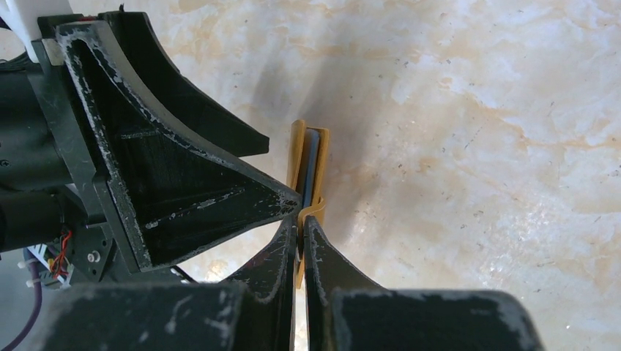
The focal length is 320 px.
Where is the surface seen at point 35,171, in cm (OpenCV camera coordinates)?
(-12.2, -0.3, 13.9)

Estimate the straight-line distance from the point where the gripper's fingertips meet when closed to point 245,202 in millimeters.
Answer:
31

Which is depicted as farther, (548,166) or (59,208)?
(59,208)

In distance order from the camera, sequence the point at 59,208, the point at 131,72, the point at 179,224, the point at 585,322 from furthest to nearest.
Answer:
1. the point at 59,208
2. the point at 585,322
3. the point at 179,224
4. the point at 131,72

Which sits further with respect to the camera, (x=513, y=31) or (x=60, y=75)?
(x=513, y=31)

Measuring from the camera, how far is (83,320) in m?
0.031

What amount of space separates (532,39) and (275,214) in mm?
194

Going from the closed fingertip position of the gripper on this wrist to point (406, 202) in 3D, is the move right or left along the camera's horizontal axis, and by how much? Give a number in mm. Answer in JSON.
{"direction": "right", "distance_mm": 75}

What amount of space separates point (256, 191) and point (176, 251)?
4.6 centimetres

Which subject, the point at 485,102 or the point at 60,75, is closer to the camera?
the point at 60,75

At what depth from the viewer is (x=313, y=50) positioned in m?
0.252

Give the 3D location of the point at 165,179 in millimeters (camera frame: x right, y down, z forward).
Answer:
(-63, 1, 138)

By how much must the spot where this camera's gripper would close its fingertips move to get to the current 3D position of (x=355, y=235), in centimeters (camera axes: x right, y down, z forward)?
(3.9, 2.6, 10.2)

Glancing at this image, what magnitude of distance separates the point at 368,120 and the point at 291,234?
0.492 feet

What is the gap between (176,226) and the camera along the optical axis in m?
0.146

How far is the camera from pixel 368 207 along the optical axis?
0.245m

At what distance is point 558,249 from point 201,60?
317mm

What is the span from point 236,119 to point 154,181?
9.9 cm

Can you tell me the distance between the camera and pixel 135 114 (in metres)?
0.120

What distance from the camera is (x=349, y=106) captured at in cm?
24.5

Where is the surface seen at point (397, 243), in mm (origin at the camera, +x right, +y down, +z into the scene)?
(65, 50, 239)

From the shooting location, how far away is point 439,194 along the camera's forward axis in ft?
0.740

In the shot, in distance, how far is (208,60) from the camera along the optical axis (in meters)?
0.290

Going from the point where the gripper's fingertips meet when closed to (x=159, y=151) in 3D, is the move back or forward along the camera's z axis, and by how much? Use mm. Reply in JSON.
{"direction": "back", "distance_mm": 18}

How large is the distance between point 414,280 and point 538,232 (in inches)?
3.46

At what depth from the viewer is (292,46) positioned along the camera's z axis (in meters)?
0.259

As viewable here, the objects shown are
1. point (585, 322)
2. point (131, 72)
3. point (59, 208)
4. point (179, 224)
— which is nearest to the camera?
point (131, 72)
